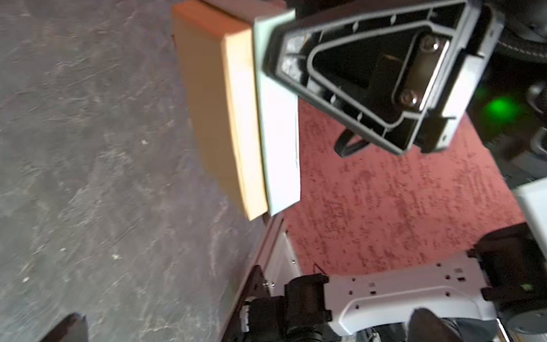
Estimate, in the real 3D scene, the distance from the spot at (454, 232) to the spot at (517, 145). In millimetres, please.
Approximately 608 mm.

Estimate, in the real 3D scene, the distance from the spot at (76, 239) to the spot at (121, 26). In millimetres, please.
Approximately 268 mm.

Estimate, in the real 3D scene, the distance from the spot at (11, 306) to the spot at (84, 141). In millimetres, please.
Approximately 152 mm.

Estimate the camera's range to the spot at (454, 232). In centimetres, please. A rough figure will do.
Approximately 79 cm.

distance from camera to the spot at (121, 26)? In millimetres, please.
Approximately 437 mm.

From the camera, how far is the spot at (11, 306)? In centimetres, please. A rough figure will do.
Approximately 26 cm.

